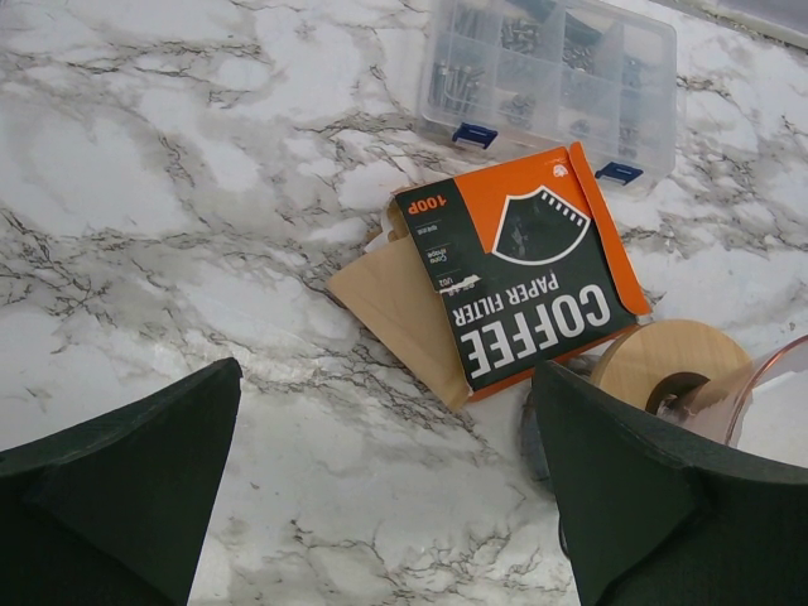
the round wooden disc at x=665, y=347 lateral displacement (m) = 0.148 right
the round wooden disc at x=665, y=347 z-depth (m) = 0.270
